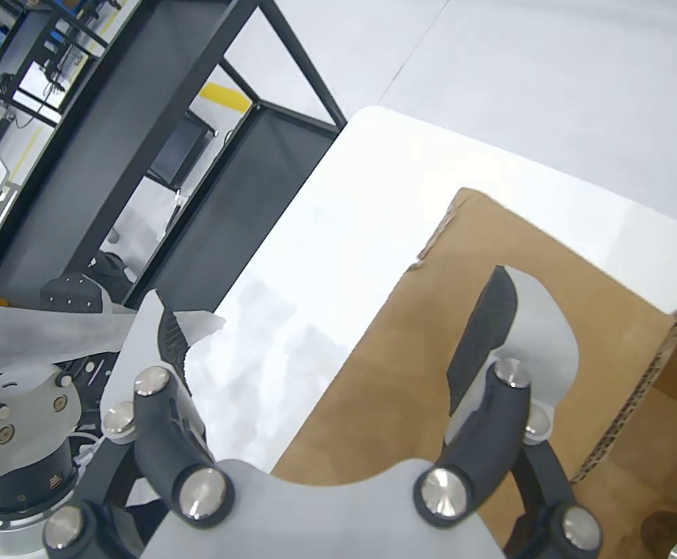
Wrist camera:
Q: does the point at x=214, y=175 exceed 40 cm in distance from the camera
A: Yep.
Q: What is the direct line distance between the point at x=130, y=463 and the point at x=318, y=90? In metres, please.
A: 0.639 m.
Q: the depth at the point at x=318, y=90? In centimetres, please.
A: 58.5 cm.
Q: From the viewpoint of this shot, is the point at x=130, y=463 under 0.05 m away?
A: Nope.
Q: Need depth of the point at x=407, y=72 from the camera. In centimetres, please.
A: 118.4 cm.
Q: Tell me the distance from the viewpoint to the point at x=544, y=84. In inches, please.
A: 37.9 in.
